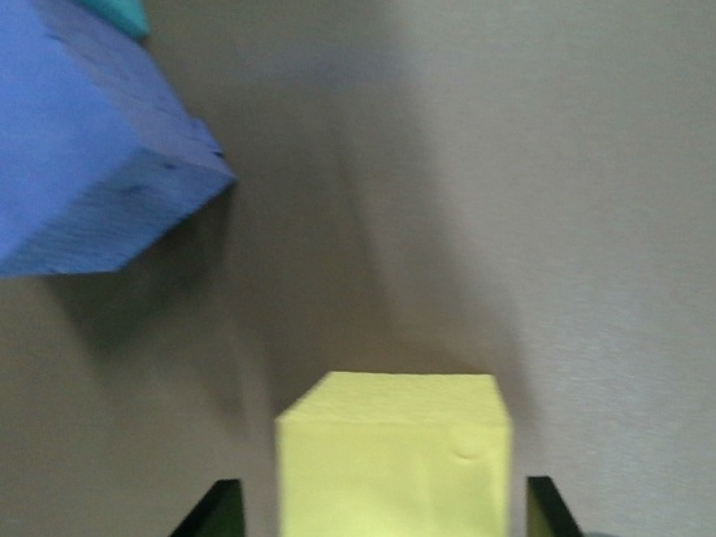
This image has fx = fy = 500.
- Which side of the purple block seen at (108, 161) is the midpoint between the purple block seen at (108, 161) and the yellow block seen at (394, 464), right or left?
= right
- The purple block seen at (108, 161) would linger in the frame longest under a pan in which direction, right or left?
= left
